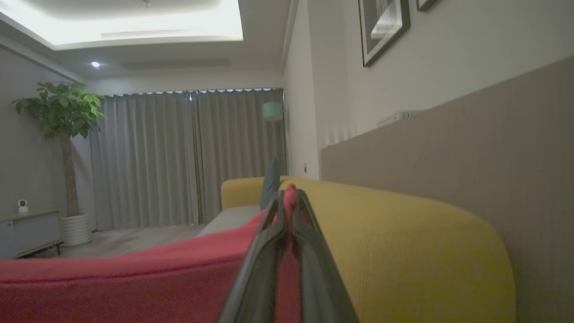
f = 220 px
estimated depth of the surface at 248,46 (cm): 283.0
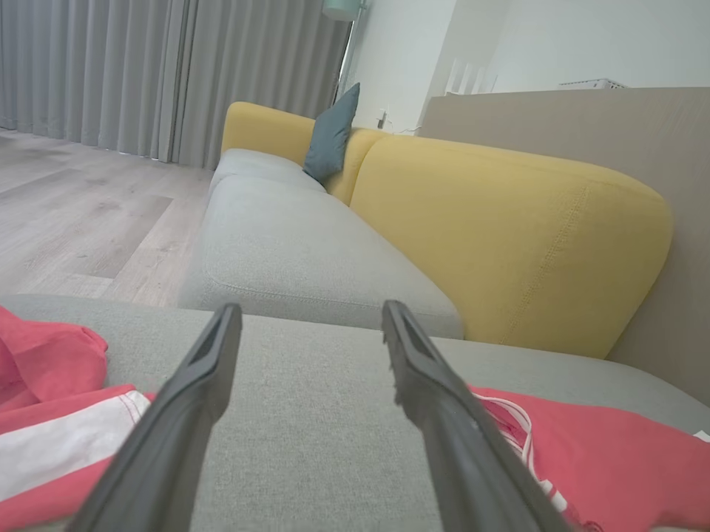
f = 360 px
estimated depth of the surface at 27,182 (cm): 171.5
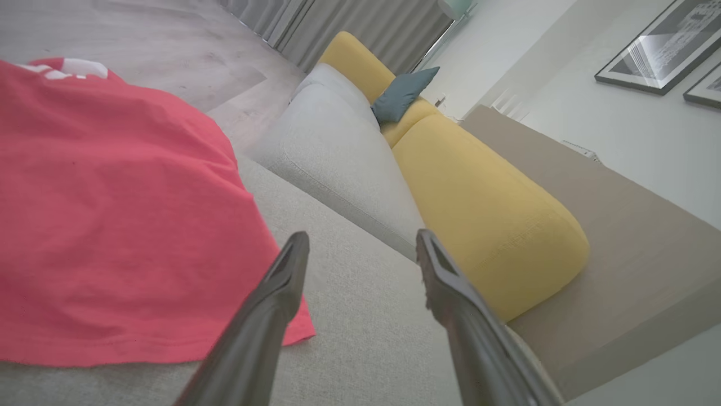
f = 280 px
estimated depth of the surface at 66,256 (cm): 15.1
